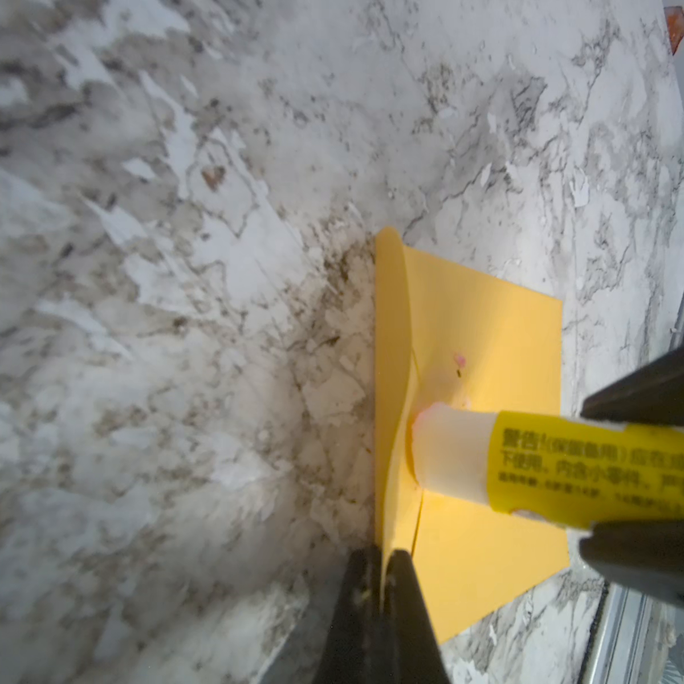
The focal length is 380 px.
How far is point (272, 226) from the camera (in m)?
0.088
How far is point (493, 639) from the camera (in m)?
0.135
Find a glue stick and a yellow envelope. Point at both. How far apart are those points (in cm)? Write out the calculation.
Glue stick: pixel (566, 471), depth: about 7.4 cm
Yellow envelope: pixel (467, 333), depth: about 12.9 cm
Gap across the image: about 2.8 cm
Depth gap = 12.9 - 7.4 = 5.5 cm
Distance = sqrt(gap across the image^2 + depth gap^2) = sqrt(2.8^2 + 5.5^2) = 6.2 cm
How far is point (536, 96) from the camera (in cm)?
17.6
